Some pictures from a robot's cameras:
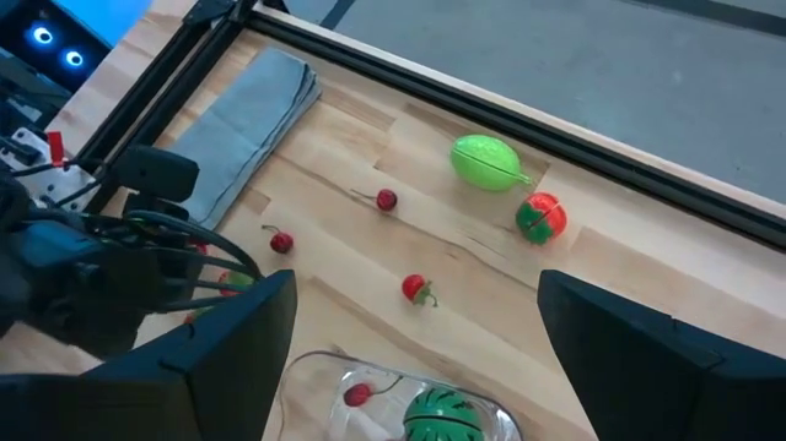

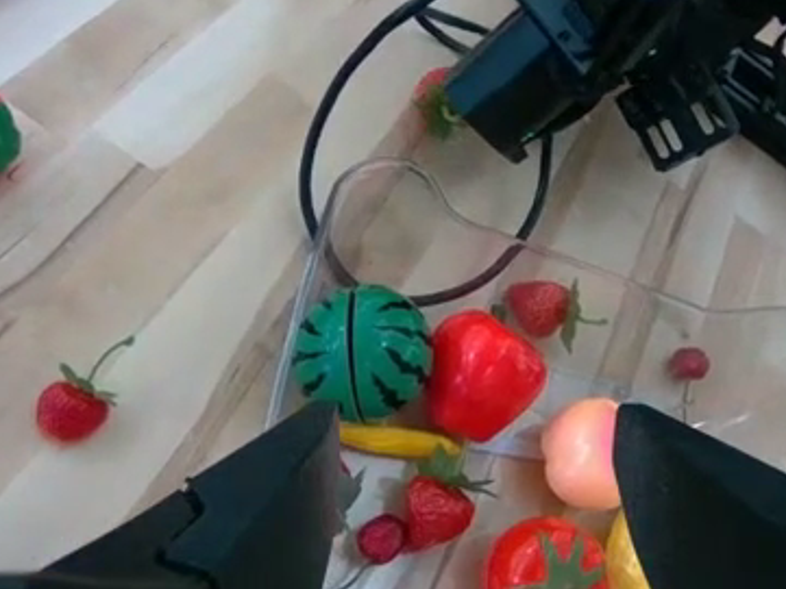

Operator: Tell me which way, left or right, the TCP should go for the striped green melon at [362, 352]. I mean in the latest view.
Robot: Left
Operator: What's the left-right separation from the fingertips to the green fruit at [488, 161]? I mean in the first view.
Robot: Right: 79 mm
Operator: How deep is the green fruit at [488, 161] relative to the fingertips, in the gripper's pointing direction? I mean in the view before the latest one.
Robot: 273 mm
